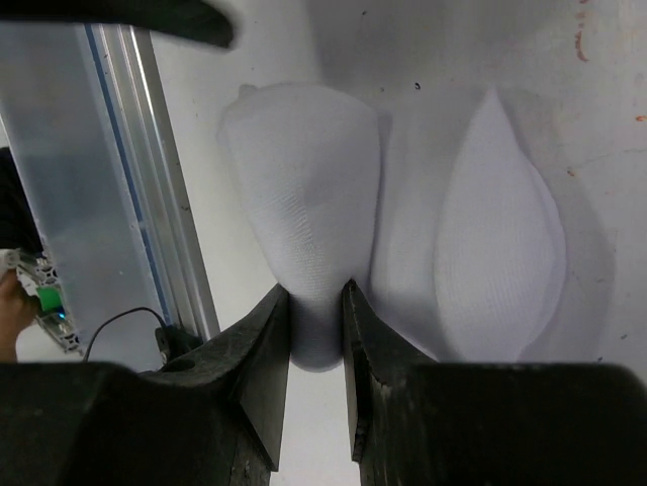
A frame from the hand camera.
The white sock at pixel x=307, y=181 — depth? 11.7 cm
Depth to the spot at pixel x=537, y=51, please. 9.7 cm
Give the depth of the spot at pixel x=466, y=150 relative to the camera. 11.1 cm
